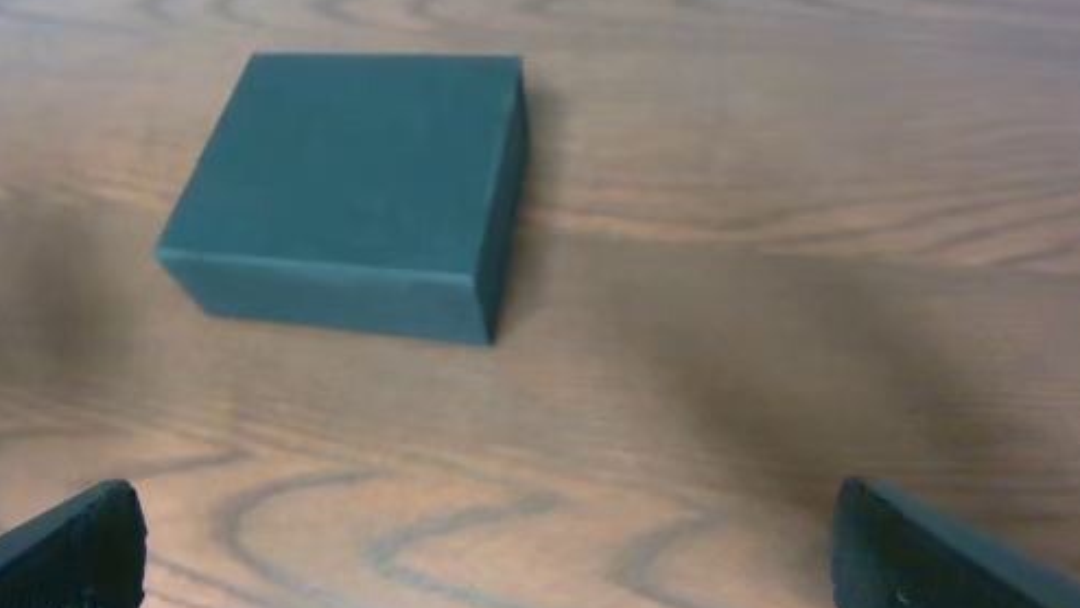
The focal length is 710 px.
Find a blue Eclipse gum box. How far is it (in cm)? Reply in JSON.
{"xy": [339, 230], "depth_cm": 41.8}
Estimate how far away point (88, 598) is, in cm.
8.5
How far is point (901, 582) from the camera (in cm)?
7.7
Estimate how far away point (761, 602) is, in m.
0.362
